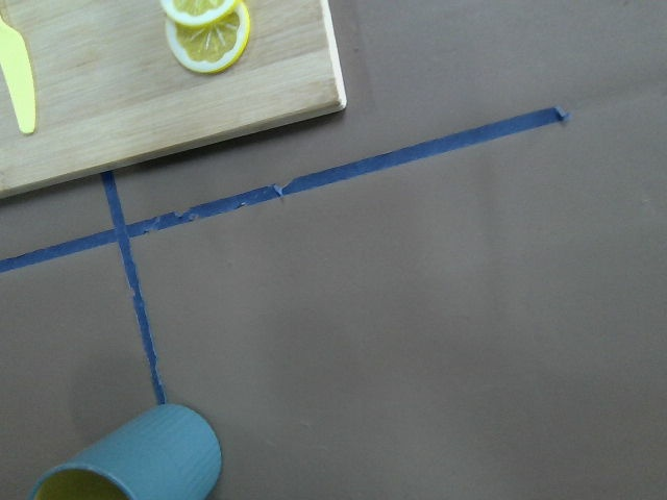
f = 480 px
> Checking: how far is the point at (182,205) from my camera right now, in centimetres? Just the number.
35.3
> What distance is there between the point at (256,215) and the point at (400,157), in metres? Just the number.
0.108
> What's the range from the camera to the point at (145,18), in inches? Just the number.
13.0
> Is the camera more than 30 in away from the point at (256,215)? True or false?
False
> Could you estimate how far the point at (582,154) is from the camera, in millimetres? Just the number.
298
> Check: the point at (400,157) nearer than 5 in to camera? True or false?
False
